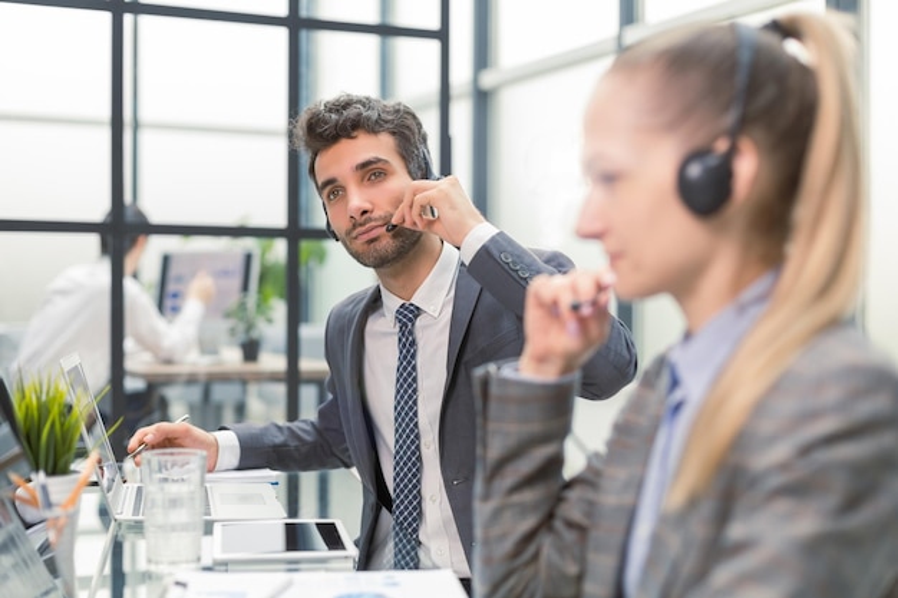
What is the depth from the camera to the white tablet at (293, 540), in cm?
139.4
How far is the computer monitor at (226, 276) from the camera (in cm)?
389.5
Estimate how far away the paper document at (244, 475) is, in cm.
191.4
